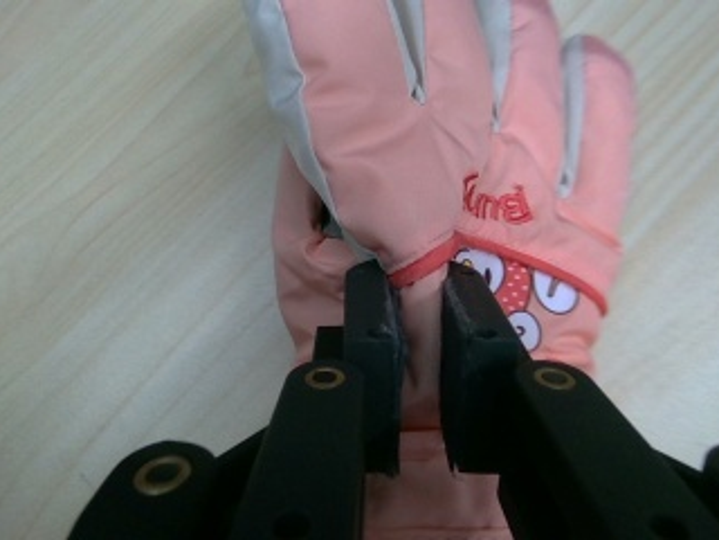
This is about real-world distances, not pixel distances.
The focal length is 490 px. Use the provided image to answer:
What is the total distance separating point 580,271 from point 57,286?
0.155m

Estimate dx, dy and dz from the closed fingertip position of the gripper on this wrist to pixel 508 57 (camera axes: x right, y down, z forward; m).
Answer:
(0.025, -0.060, 0.006)

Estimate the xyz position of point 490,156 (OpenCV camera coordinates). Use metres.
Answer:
(0.029, -0.025, 0.108)

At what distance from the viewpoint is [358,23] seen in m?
0.093

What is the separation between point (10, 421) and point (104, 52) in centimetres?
12.7

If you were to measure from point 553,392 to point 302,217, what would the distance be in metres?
0.069

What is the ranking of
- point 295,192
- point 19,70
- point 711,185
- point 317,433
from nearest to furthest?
1. point 317,433
2. point 295,192
3. point 711,185
4. point 19,70

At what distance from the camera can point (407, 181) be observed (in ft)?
0.307

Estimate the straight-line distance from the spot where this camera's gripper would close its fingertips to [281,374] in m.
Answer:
0.055

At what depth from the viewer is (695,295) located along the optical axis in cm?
14.3

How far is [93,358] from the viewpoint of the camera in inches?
6.03

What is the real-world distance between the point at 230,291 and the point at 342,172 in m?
0.077

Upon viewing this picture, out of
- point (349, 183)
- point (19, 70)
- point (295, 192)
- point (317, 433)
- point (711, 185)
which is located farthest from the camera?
point (19, 70)

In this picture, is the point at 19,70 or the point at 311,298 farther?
the point at 19,70

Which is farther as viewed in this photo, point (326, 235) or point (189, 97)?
point (189, 97)

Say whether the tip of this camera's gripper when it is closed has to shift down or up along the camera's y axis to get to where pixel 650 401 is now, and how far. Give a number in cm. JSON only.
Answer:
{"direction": "down", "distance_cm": 3.0}

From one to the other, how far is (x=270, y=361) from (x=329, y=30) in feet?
0.312

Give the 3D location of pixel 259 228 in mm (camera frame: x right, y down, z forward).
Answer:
(-32, -13, 157)

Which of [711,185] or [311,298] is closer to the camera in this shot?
[311,298]

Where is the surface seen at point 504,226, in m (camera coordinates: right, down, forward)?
(0.031, -0.009, 0.103)

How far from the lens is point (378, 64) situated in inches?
3.71

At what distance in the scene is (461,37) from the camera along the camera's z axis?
0.346ft

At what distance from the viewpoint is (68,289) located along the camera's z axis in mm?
158

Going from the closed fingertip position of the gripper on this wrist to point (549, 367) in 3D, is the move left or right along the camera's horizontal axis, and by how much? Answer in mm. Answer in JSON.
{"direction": "right", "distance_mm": 18}

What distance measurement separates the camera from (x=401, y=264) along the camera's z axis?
3.76 inches

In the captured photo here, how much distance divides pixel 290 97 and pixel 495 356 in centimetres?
5.9

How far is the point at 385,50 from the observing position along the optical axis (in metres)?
0.095
